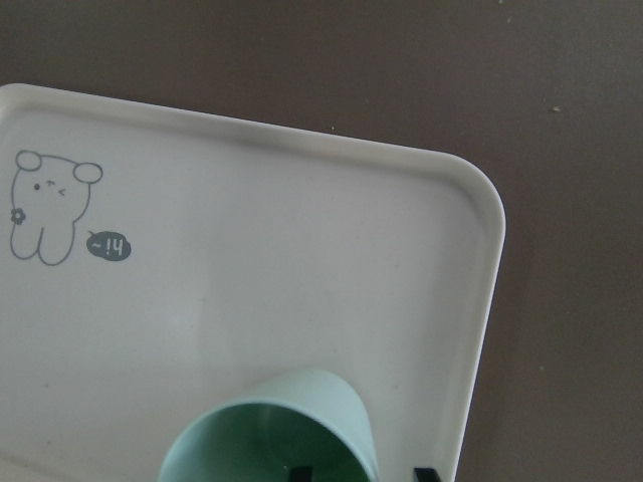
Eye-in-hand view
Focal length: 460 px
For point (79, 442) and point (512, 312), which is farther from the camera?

point (79, 442)

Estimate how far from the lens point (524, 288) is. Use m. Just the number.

0.219

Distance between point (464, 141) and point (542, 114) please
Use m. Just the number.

0.038

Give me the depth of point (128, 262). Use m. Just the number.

0.258

